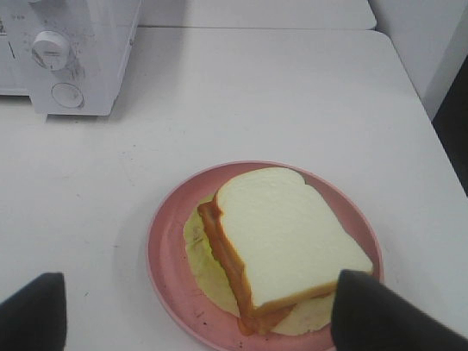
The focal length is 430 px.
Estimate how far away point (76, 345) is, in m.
0.359
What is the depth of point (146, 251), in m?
0.383
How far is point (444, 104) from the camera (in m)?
0.579
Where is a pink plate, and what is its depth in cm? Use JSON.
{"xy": [198, 316], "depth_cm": 36.9}
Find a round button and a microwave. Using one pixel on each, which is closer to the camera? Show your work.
Round button: at (66, 94), depth ≈ 50.6 cm
Microwave: at (59, 52), depth ≈ 44.8 cm
Comparison: 44.8 < 50.6
Answer: microwave
